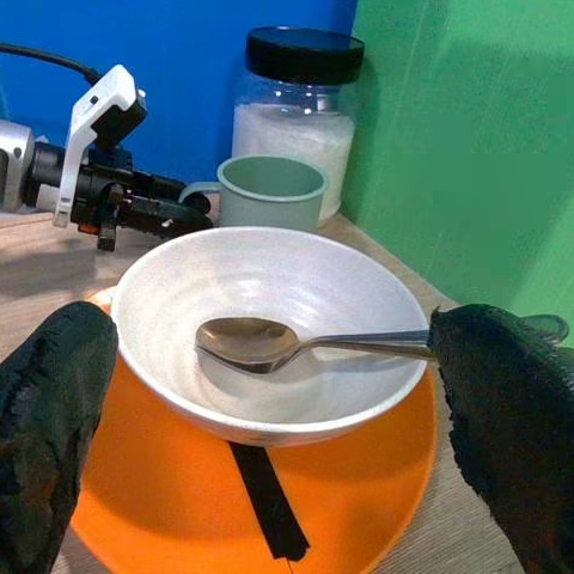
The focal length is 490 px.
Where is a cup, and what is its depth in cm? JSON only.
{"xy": [287, 202], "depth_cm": 33.8}
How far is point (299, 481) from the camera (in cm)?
24.6
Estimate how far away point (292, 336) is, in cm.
27.6
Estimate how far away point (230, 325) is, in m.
0.297
